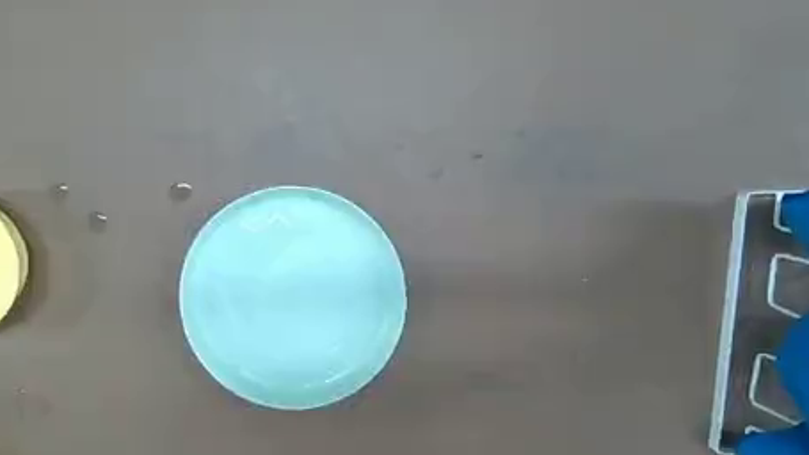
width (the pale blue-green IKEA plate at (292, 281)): 18 cm
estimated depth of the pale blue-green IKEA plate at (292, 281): 57 cm
